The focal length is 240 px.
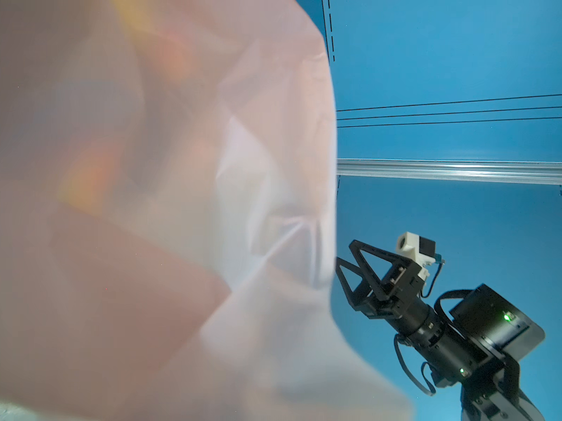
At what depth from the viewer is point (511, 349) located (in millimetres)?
331

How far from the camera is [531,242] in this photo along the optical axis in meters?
0.715

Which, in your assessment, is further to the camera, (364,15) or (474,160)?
(474,160)

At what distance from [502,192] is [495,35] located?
0.475m

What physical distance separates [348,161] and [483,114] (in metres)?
0.362

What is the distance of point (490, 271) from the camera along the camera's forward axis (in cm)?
71.1

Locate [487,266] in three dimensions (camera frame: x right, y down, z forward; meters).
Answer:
(0.552, 0.141, 0.717)

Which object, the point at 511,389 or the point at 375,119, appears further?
the point at 375,119

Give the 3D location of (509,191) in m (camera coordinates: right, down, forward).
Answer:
(0.657, -0.053, 0.777)

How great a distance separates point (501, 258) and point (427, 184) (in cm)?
26.3

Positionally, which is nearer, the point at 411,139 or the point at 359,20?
the point at 359,20

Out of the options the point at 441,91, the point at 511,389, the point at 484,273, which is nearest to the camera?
the point at 511,389

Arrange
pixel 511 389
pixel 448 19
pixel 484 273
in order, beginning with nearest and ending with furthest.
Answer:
pixel 511 389
pixel 448 19
pixel 484 273

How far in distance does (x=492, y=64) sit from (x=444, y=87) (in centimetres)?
7.9

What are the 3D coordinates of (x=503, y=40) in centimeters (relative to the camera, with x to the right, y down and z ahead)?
(39.6, -28.7, 47.5)

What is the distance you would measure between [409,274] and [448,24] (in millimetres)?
430

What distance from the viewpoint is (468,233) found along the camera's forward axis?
758 millimetres

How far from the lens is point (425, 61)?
20.91 inches

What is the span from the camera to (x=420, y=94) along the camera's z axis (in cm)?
60.7

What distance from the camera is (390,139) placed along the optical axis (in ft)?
2.513

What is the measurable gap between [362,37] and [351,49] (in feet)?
0.099

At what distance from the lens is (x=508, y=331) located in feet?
1.079

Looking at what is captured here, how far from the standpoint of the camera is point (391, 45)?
510mm
